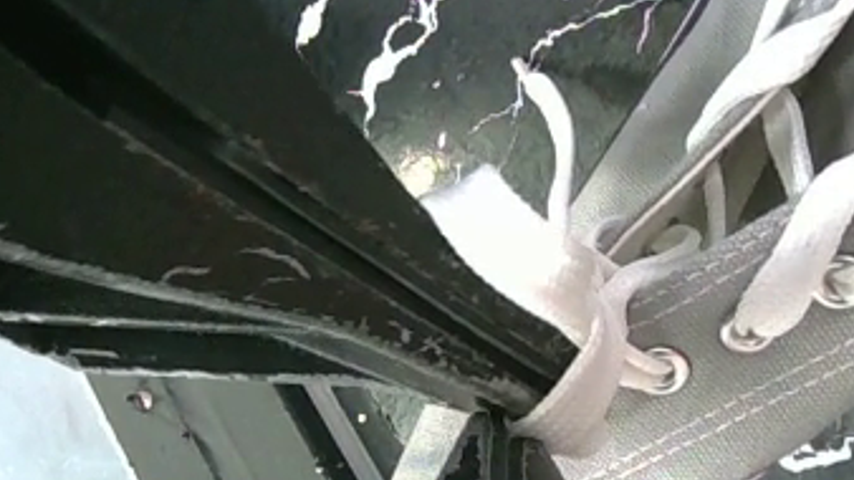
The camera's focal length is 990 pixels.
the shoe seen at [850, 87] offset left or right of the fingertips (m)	0.056 right
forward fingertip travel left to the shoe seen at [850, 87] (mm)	53
